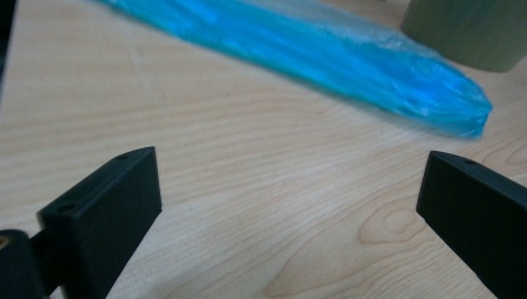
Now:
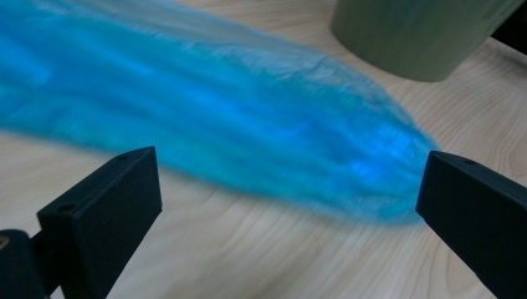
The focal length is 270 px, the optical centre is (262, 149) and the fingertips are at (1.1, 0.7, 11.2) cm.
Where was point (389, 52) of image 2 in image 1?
[450, 43]
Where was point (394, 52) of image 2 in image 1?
[455, 44]
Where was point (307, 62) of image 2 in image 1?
[381, 37]
